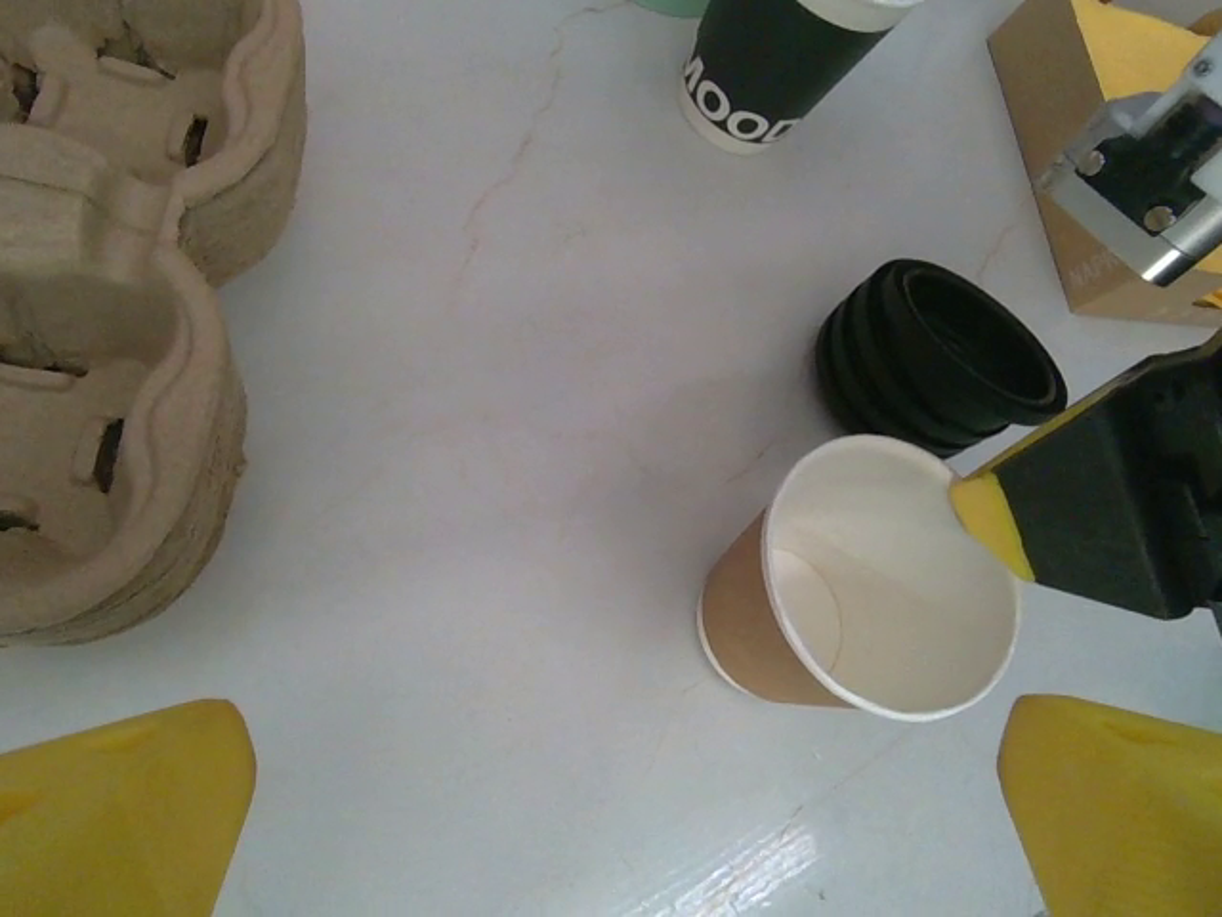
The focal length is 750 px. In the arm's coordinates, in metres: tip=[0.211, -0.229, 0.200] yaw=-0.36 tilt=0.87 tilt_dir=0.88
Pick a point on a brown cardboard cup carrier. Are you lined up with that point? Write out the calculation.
Brown cardboard cup carrier: at (117, 327)
Going straight down, the gripper lands at: (428, 737)
Offset right in the image ≈ -0.102 m
Offset up in the image ≈ 0.106 m
Image right, in the arm's axes = (cos(yaw), sin(yaw)) = (cos(-0.36), sin(-0.36)) = (0.936, -0.352)
Image up, in the arm's axes = (-sin(yaw), cos(yaw)) = (0.352, 0.936)
Move = offset right × image right + offset up × image up = -0.102 × (0.936, -0.352) + 0.106 × (0.352, 0.936) = (-0.058, 0.135) m
Target = tip + move = (0.211, -0.229) + (-0.058, 0.135) = (0.153, -0.094) m
Length of the move = √((-0.058)² + 0.135²) = 0.147 m
Lined up (within 0.02 m)? 0.147 ≥ 0.02, so no
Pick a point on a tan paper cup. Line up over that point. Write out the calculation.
Tan paper cup: at (860, 602)
Going straight down, the gripper lands at: (428, 737)
Offset right in the image ≈ 0.157 m
Offset up in the image ≈ 0.049 m
Image right, in the arm's axes = (cos(yaw), sin(yaw)) = (cos(-0.36), sin(-0.36)) = (0.936, -0.352)
Image up, in the arm's axes = (-sin(yaw), cos(yaw)) = (0.352, 0.936)
Move = offset right × image right + offset up × image up = 0.157 × (0.936, -0.352) + 0.049 × (0.352, 0.936) = (0.164, -0.009) m
Target = tip + move = (0.211, -0.229) + (0.164, -0.009) = (0.375, -0.238) m
Length of the move = √(0.164² + (-0.009)²) = 0.164 m
Already lined up (within 0.02 m)? 0.164 ≥ 0.02, so no
